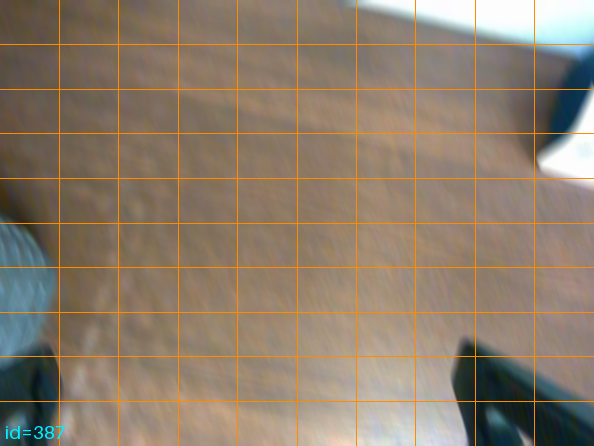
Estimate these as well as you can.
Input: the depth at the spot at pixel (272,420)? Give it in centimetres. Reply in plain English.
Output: Roughly 35.9 cm from the viewpoint.
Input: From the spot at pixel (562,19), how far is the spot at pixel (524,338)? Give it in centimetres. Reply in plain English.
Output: roughly 31.3 cm
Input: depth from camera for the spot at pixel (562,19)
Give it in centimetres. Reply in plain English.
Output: 41.6 cm, roughly.
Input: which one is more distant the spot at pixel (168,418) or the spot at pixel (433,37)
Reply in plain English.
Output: The spot at pixel (433,37) is the more distant one.
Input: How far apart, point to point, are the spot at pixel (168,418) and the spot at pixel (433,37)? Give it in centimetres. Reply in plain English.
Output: I get 46.9 cm.
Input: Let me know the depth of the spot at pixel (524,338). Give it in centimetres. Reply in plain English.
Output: About 39.5 cm.
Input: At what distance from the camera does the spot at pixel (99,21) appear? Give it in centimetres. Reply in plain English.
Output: Estimated at 42.0 cm.
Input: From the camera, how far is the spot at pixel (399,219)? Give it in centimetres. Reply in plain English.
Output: Approximately 40.7 cm.
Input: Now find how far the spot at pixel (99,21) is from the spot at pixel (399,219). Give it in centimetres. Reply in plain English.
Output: That's roughly 38.4 cm.
